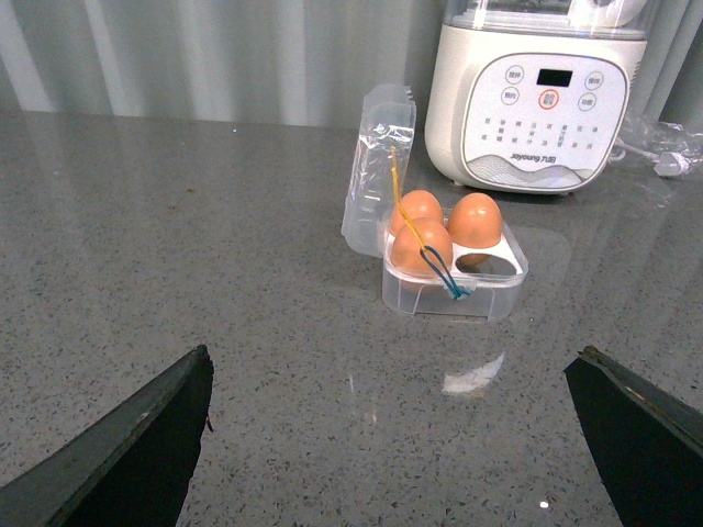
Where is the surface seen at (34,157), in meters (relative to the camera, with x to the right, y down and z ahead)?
(-0.402, -0.143, 0.551)

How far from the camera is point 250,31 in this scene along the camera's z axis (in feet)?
2.162

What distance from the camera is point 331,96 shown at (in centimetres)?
70.3

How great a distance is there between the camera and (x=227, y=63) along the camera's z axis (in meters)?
0.685

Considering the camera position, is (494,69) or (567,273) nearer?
(567,273)

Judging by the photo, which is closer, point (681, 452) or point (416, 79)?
point (681, 452)

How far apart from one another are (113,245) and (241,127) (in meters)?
0.392

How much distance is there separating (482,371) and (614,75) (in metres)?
0.326

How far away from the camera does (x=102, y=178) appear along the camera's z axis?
0.500m

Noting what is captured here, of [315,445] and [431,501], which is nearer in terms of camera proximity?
[431,501]

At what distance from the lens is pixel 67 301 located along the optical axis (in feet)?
1.008

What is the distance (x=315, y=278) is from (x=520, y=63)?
0.281 meters

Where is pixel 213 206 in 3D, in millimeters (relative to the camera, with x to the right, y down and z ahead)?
(-140, -64, 447)

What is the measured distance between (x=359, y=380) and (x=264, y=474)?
0.076 meters

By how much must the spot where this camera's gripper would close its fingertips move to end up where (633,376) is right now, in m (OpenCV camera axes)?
(0.048, 0.000, -0.014)

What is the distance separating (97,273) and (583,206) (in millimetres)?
488

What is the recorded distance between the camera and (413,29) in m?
0.644

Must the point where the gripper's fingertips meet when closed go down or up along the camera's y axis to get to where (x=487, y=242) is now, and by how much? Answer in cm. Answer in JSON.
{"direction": "up", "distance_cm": 4.2}

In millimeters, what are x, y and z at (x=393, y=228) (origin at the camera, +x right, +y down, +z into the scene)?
(31, -30, 319)

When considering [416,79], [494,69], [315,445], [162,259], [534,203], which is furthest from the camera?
[416,79]

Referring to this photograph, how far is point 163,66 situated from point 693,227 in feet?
2.472

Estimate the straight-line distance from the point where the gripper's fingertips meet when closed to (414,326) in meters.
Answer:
0.202

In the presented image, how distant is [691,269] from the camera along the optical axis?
0.384 meters

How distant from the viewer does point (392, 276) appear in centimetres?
29.9

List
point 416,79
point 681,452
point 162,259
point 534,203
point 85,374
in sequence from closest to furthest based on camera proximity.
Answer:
1. point 681,452
2. point 85,374
3. point 162,259
4. point 534,203
5. point 416,79

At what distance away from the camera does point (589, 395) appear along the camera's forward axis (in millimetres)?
93

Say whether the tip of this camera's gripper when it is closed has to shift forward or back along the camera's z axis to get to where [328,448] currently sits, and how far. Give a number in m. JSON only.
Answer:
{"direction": "forward", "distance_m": 0.116}
